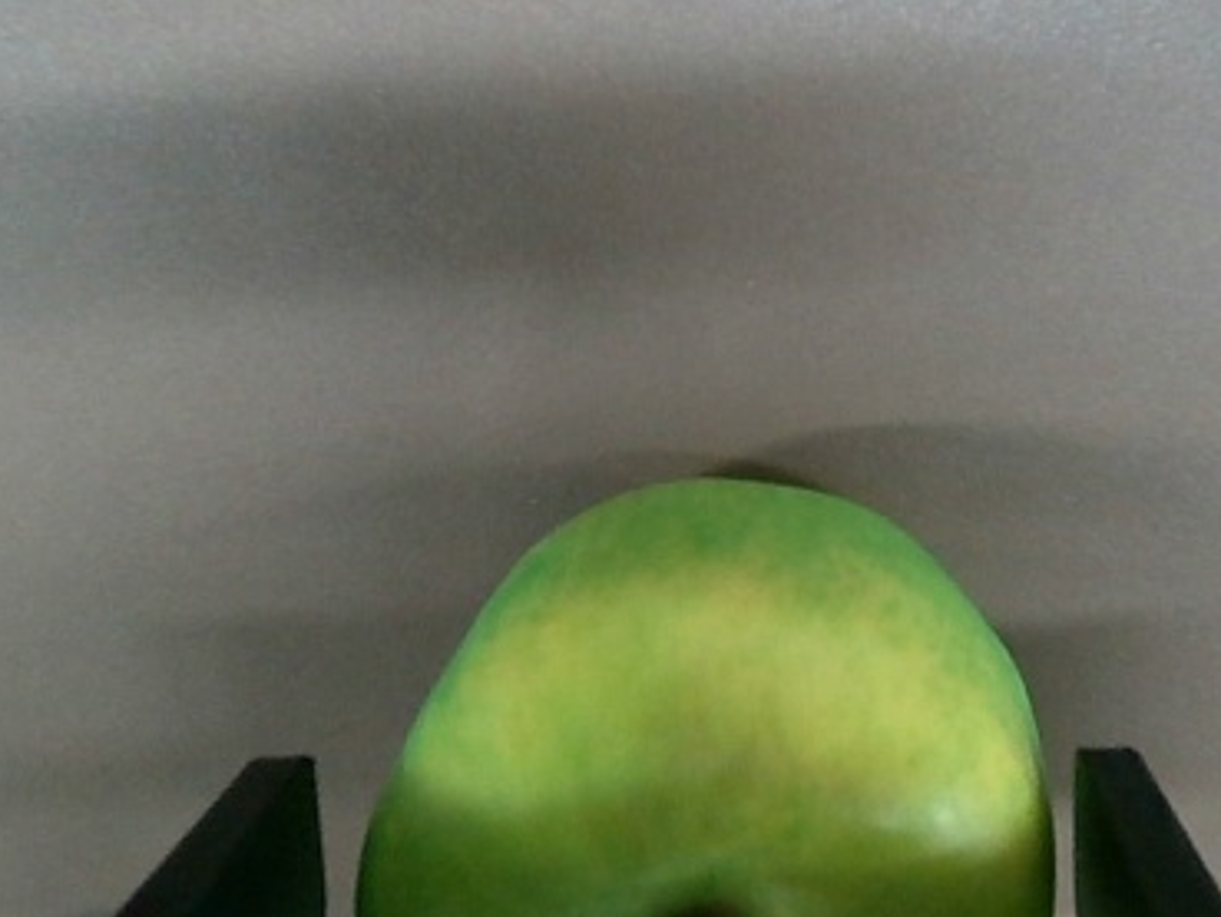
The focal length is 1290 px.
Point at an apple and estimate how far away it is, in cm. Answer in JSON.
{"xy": [713, 832], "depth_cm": 11.8}
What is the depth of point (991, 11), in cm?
16.5
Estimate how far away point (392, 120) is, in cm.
17.1
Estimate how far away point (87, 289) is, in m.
0.177
